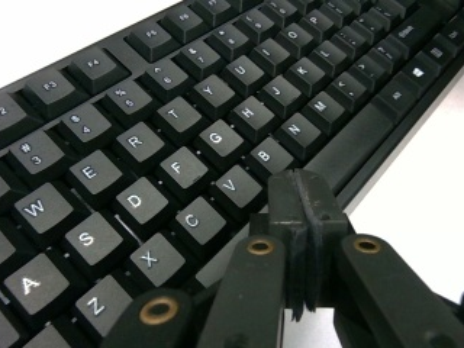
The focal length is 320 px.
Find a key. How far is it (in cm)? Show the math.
Location: (50, 212)
Edges: (32, 191), (64, 231)
Size in pixels = sqrt((64 - 32)^2 + (231 - 191)^2) = 51 px
Real size: about 1.7 cm
Depth = focal length * real size / size in pixels = 320 * 1.7 / 51 = 10.7 cm
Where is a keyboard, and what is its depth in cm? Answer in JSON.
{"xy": [126, 148], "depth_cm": 11.6}
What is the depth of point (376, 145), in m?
0.142
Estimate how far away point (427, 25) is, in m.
0.186
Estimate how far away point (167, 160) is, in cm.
11.8
